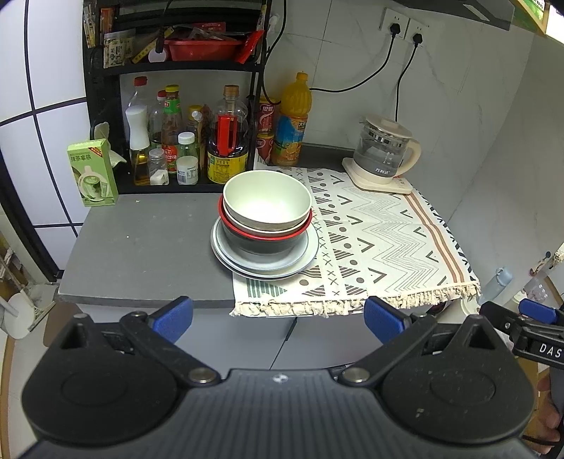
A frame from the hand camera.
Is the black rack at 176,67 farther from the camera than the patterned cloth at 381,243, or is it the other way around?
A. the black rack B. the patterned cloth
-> B
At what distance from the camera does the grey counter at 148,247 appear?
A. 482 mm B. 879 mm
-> A
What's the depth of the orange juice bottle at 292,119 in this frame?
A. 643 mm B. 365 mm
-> A
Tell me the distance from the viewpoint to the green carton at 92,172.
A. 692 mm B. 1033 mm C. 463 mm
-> C
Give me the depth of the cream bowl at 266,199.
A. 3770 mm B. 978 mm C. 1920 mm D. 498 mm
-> D
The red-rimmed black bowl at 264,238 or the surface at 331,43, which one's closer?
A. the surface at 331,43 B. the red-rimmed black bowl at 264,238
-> B
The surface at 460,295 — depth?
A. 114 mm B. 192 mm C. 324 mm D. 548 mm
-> D
